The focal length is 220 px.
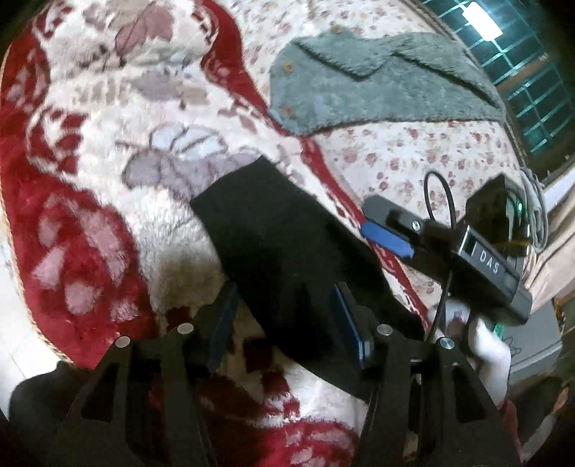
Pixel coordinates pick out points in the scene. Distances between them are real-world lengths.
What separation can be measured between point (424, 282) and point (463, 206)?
241mm

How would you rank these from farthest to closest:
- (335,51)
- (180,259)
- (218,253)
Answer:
(335,51), (218,253), (180,259)

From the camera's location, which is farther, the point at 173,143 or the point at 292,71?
the point at 292,71

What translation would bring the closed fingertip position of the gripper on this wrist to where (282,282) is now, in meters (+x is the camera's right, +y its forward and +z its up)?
(-0.001, 0.037, -0.002)

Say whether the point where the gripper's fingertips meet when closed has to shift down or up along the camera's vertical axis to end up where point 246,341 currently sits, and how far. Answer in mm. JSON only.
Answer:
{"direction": "down", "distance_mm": 39}

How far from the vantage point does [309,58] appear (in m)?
0.38

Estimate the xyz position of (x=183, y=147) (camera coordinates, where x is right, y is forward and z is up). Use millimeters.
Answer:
(-95, 181, 82)

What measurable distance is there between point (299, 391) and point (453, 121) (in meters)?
0.64

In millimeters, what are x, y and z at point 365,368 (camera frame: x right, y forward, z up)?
(29, 64, -47)

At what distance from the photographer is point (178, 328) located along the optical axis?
73 millimetres

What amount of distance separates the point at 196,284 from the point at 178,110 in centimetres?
19.5

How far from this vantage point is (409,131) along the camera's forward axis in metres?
0.42

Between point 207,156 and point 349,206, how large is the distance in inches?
11.46

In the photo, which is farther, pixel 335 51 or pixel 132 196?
pixel 335 51

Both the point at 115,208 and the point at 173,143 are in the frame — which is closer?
the point at 115,208

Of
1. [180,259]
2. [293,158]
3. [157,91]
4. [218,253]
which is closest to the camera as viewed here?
[180,259]

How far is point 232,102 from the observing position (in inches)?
11.99

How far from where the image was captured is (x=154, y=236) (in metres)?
0.12

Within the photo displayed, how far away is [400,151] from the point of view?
1.427 ft

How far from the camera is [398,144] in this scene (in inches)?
17.00

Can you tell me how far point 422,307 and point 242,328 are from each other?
547 mm

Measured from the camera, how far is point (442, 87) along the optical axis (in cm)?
34.8

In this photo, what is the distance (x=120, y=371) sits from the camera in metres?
0.05

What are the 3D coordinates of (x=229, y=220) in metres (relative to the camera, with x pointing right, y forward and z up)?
(-0.041, 0.163, 0.011)

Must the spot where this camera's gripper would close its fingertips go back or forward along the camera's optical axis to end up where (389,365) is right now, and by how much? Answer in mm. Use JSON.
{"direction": "back", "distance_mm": 73}

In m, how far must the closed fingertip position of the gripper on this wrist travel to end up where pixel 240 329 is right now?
0.04
